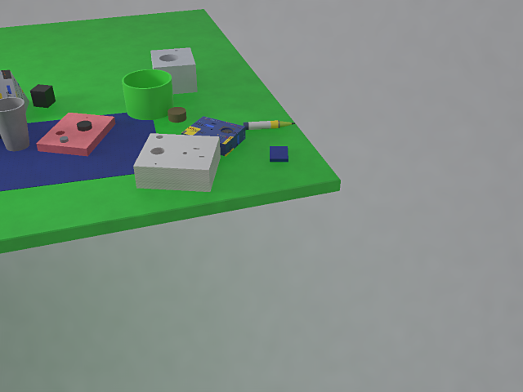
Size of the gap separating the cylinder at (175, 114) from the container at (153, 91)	0.006 meters
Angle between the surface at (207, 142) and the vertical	90 degrees
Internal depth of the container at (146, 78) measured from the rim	0.073 meters
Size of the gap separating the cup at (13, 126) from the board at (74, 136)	0.028 meters
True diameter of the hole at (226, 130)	0.027 meters
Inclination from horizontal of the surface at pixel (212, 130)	0 degrees
